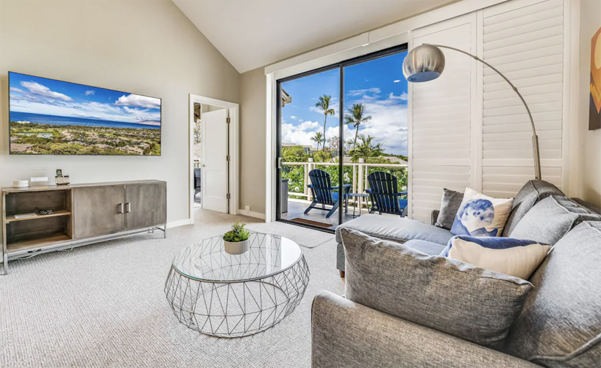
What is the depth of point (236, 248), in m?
1.904
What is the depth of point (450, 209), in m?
2.383
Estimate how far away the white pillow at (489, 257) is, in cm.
84.7
